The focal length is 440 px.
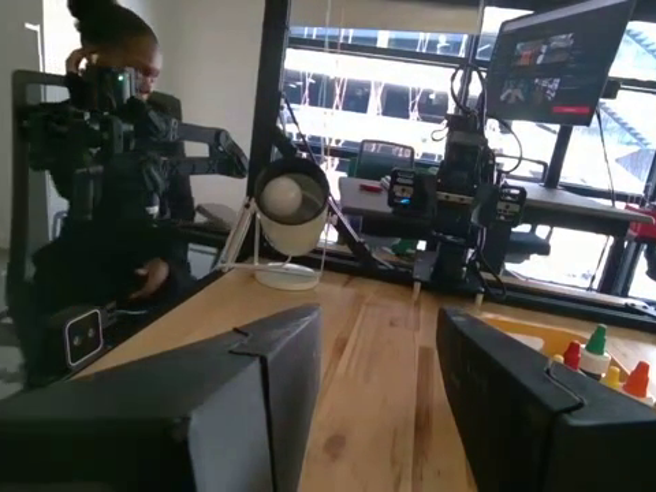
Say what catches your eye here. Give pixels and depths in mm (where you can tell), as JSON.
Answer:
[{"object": "yellow bin", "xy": [529, 342]}, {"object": "monitor", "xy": [561, 62], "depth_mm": 1125}, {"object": "seated person", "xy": [116, 178], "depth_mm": 826}, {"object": "lamp", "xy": [289, 202], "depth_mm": 649}]

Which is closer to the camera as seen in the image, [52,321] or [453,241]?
[52,321]

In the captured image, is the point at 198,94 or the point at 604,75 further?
the point at 198,94

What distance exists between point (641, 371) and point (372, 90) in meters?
3.36

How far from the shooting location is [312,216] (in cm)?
65.1

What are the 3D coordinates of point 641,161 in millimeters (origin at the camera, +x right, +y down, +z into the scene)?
(2275, -609, 3117)

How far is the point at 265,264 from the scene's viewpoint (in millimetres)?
765

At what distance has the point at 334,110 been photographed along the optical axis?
351.0 centimetres

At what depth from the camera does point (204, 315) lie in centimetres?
56.8

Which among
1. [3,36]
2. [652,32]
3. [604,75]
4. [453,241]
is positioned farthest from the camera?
[652,32]

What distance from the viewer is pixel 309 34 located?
3381 mm

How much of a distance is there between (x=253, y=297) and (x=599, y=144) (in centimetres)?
335.5

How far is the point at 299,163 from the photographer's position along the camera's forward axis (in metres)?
0.67

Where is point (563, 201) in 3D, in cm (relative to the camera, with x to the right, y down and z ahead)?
(62.9, -11.8, 115.8)

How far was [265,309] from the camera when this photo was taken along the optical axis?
605mm

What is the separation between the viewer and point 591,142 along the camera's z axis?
3148 mm

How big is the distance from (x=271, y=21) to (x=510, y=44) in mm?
962

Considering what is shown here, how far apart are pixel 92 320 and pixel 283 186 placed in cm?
31.5
